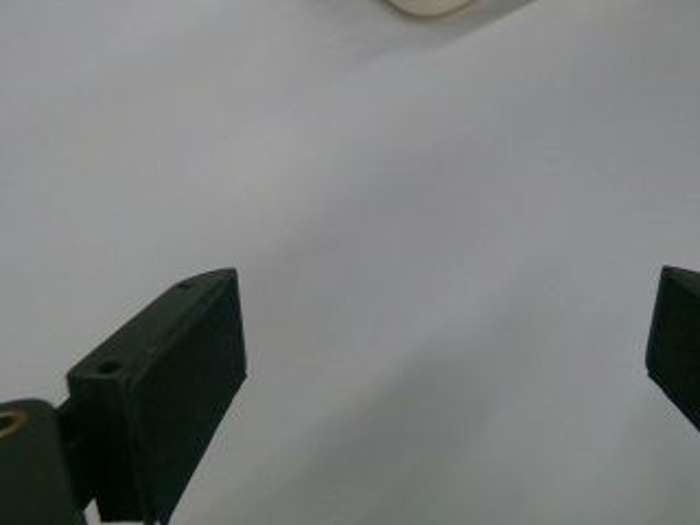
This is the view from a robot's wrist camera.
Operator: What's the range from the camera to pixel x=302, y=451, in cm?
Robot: 13.9 cm
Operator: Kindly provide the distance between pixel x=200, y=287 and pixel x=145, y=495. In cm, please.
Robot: 3.5 cm
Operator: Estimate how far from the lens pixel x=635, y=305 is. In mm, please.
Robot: 146 mm
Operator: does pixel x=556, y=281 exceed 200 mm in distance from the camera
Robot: no
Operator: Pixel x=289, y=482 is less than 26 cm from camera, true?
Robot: yes
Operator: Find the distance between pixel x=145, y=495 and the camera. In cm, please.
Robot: 6.8 cm
